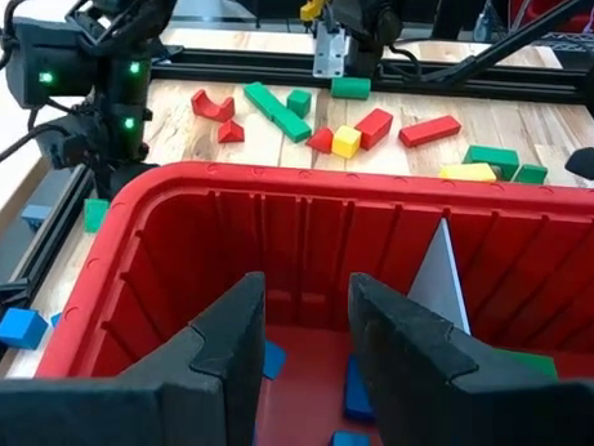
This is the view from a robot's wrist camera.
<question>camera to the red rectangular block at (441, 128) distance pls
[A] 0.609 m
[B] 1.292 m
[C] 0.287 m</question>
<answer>[A]</answer>
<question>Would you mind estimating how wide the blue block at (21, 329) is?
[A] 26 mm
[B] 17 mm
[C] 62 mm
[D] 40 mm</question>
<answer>[D]</answer>
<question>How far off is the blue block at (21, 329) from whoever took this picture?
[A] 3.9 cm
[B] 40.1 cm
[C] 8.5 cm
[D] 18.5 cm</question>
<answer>[B]</answer>
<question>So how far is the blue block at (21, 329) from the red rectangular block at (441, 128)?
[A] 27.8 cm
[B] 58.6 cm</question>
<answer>[B]</answer>
